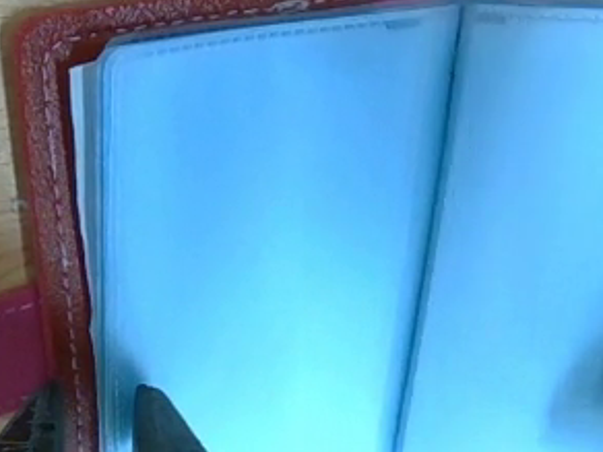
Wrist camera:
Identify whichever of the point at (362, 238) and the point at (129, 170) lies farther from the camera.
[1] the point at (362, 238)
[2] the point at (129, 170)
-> 1
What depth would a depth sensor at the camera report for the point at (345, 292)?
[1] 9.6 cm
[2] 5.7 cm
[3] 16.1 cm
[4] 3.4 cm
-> 3
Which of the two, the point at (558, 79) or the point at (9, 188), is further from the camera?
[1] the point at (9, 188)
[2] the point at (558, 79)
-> 2
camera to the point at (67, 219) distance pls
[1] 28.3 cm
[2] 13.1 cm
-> 2
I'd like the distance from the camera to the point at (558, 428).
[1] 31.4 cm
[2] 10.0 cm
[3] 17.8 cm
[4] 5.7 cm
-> 3
